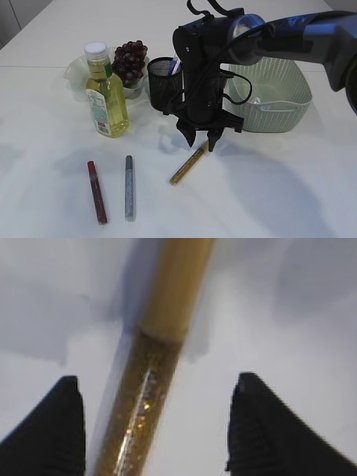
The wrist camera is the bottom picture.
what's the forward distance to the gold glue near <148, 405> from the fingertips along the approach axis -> Looking down the gripper's axis, the fingertips are behind the gold glue near <148, 405> by 1.5 centimetres.
